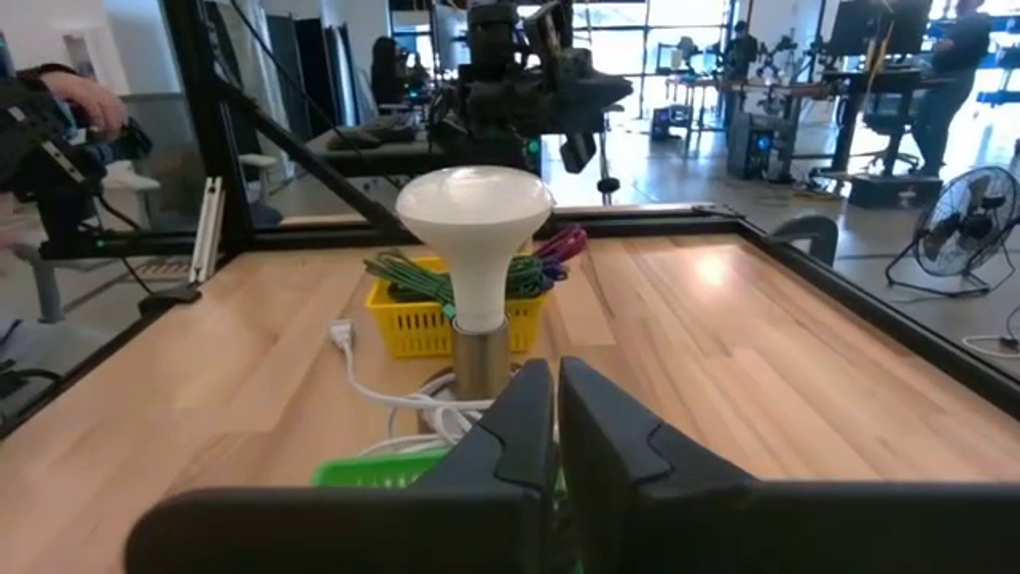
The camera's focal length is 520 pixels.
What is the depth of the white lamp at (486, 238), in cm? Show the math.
Actual size ~ 6.9 cm
Opposite edges: (445, 260), (552, 204)
Apparent size = sqrt((552 - 445)**2 + (260 - 204)**2) = 121 px
Distance from the camera = focal length * actual size / apparent size = 520 * 6.9 / 121 = 29.7 cm
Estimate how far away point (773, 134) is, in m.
4.776
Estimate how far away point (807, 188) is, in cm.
456.4
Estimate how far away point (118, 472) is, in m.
0.333
